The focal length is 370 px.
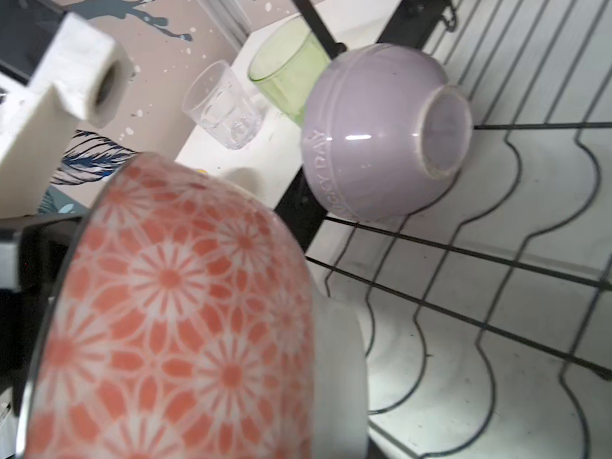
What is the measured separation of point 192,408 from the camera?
0.054 m

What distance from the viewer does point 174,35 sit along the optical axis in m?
0.677

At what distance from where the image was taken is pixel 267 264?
71 mm

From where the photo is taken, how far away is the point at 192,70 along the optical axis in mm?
714

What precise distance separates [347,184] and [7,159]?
0.179 m

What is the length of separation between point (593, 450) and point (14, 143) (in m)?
0.268

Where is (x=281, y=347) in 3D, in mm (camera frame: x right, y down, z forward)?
(-5, 20, 67)

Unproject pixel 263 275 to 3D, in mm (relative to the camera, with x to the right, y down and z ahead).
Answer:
(-9, 8, 70)

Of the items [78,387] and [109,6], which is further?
[109,6]

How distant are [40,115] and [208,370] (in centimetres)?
11.7

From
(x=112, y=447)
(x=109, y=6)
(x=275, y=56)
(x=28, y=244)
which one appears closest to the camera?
(x=112, y=447)

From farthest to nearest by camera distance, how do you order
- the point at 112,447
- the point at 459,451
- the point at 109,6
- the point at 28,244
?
the point at 109,6 → the point at 459,451 → the point at 28,244 → the point at 112,447

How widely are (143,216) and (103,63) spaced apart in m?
0.093

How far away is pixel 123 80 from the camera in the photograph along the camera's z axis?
0.147 m

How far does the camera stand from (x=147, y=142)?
66.6cm

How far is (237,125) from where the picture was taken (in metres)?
0.496

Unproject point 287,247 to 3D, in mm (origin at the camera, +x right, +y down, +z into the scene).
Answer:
(-5, 4, 79)

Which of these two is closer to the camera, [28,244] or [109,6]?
[28,244]

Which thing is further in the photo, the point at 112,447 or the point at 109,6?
the point at 109,6

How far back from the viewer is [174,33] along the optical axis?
0.676 metres

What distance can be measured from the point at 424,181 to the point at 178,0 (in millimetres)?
662

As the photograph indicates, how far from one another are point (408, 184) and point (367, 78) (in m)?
0.063

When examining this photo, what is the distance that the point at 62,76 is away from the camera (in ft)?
0.381
